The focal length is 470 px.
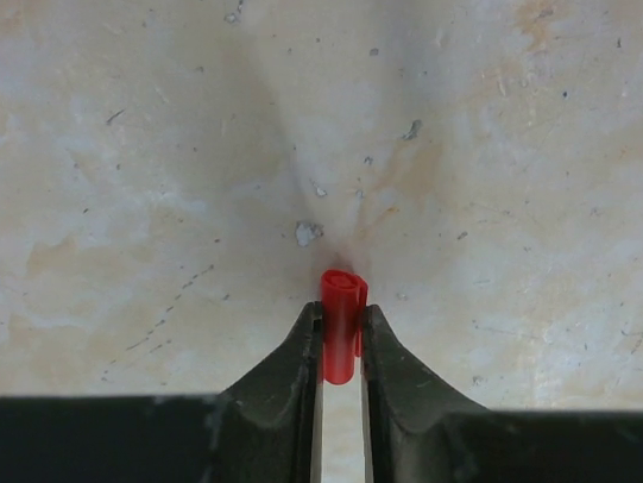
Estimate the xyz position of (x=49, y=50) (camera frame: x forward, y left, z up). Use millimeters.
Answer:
(118, 67, 47)

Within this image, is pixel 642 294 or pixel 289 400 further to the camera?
pixel 642 294

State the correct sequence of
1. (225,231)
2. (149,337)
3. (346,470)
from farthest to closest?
(346,470) → (149,337) → (225,231)

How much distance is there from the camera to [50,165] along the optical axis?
0.13 metres

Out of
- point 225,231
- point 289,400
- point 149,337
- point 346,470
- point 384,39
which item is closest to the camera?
point 289,400

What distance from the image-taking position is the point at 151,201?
0.452 ft

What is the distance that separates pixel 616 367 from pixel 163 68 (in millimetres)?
186

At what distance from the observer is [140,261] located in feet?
0.48

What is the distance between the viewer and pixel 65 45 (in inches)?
4.63

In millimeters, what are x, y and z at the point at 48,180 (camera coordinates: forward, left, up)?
(134, 77, 17)

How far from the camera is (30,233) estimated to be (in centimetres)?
14.3

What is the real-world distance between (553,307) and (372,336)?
0.266 feet

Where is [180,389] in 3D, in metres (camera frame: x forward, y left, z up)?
(0.175, 0.053, -0.056)

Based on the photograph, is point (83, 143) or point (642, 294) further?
point (642, 294)

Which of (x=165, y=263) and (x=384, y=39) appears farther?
(x=165, y=263)

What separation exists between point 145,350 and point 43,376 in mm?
42

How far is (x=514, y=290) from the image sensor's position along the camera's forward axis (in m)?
0.15

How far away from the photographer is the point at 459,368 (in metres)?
0.17

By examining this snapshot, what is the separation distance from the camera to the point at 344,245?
0.476 ft

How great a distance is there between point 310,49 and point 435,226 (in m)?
0.06

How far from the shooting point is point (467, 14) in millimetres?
113

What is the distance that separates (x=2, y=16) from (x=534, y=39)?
5.09 inches

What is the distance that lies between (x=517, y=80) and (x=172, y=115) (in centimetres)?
9.2
